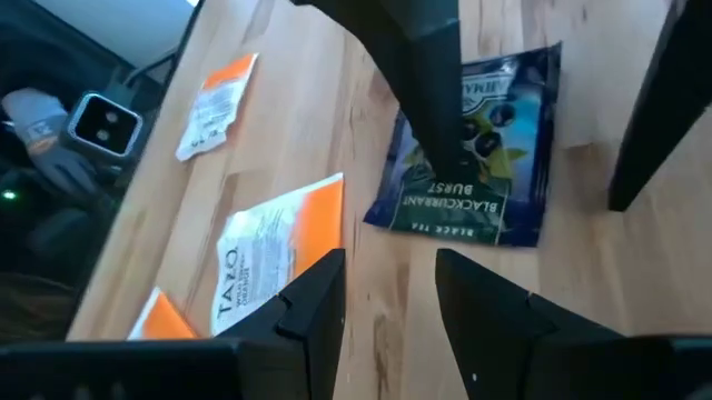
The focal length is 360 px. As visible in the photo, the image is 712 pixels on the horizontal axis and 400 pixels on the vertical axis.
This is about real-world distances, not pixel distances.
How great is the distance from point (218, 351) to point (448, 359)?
9.6cm

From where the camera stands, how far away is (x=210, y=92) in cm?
28.0

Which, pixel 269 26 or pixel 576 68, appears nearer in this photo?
pixel 576 68

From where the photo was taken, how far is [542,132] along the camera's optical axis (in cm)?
12.2

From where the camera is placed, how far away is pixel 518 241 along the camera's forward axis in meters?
0.115

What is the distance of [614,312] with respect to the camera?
9.5 cm

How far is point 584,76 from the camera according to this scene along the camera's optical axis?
12.6 centimetres

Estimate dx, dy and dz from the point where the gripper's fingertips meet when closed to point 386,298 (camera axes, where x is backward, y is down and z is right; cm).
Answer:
(-2.4, 1.7, -0.1)

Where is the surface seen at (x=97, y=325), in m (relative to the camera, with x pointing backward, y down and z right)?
(-0.241, 0.083, -0.178)

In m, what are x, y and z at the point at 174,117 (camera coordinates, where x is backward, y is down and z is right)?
(-0.311, -0.073, -0.163)

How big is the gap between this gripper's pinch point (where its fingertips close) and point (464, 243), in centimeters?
3.0

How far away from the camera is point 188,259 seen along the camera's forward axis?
0.698ft

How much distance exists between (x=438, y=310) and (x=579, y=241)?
4.8 centimetres

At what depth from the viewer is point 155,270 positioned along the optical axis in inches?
9.02

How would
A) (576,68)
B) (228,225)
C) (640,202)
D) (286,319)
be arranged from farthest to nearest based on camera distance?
(228,225) → (576,68) → (640,202) → (286,319)

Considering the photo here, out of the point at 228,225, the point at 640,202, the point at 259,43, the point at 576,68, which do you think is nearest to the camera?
the point at 640,202

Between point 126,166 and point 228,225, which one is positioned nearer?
point 228,225

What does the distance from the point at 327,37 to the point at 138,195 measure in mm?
195

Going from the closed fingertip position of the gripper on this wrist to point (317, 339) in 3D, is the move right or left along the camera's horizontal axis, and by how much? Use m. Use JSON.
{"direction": "left", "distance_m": 0.019}

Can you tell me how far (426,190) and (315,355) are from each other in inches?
3.46

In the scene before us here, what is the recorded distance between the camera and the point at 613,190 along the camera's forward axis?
99 mm

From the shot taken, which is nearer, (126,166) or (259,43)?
(259,43)

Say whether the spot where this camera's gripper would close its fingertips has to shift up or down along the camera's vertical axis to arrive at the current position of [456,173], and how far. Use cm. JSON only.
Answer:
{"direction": "up", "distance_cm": 2.9}

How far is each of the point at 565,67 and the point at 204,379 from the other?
14.8cm

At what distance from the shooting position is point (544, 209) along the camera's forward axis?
0.115 meters

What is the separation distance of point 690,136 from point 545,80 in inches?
1.77

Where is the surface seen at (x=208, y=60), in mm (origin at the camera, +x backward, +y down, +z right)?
(-319, -126, -136)
